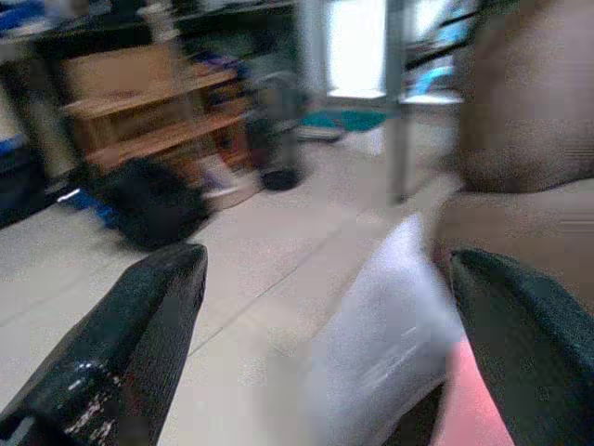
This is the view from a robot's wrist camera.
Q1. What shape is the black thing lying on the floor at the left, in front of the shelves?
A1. Roughly rounded, like a lump

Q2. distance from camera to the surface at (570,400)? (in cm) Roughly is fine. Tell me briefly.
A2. Somewhere near 6 centimetres.

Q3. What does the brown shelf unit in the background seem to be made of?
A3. Wood

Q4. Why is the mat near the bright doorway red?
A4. The mat near the doorway isn't red; it's green.

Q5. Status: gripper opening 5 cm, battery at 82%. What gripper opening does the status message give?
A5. 5 cm

